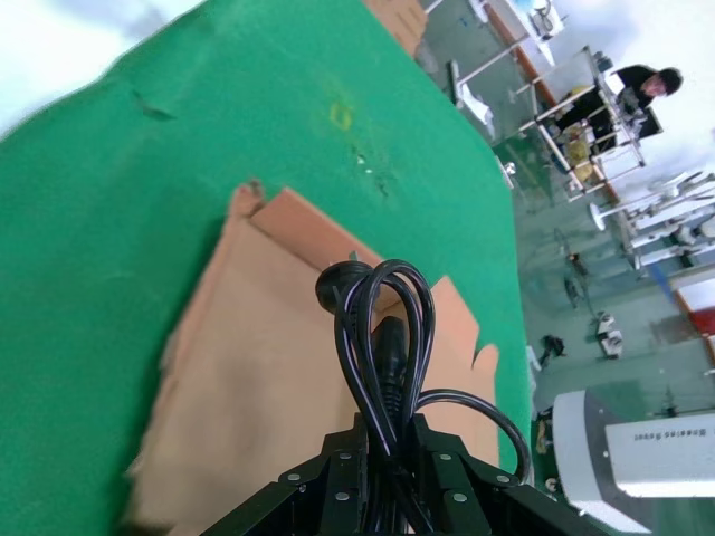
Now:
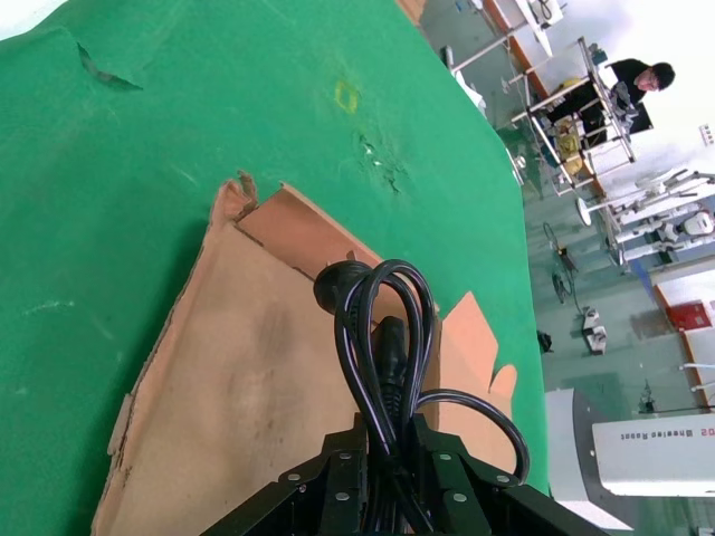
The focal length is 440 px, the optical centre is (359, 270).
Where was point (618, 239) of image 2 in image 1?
[633, 244]
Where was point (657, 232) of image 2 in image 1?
[674, 236]
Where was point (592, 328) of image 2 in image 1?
[607, 333]
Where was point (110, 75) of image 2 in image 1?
[153, 109]
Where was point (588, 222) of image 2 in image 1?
[601, 228]
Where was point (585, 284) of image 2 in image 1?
[601, 289]
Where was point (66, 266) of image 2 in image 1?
[126, 248]
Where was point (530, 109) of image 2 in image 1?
[537, 118]
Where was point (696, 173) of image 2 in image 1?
[711, 176]
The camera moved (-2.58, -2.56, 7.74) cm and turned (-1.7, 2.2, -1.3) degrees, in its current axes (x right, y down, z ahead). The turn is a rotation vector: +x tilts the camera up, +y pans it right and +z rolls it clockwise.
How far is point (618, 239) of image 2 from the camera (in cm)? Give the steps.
In image 1: (633, 244)
Lens distortion: small
With the camera's turn undone = (633, 244) rotated by (1.7, -2.2, 1.3) degrees = (611, 238)
Shift in x = 611 − 618 = -7 px, too small to triangulate
Depth by eye ≈ 518.2 cm
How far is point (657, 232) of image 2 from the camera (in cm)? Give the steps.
In image 1: (674, 236)
Lens distortion: small
With the camera's turn undone = (674, 236) rotated by (1.7, -2.2, 1.3) degrees = (651, 231)
Shift in x = 651 − 657 = -6 px, too small to triangulate
Depth by eye ≈ 505.0 cm
